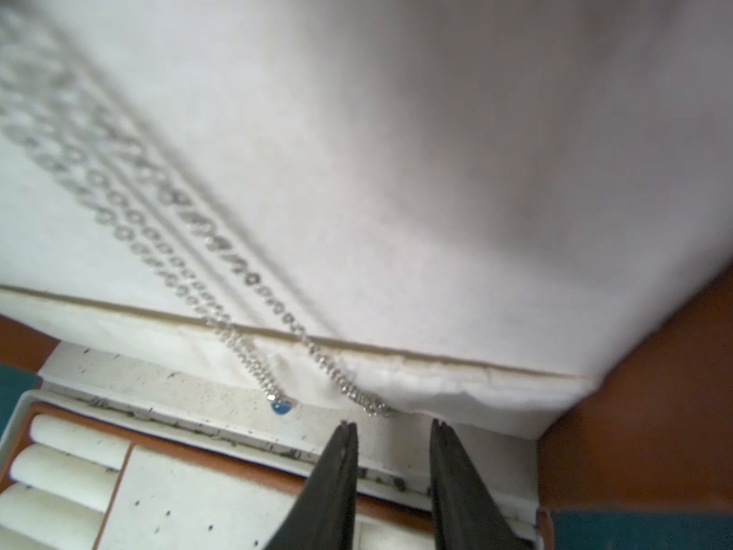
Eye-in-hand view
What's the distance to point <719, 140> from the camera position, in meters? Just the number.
0.034
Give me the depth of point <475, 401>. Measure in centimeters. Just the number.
9.3
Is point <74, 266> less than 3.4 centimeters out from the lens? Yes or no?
no
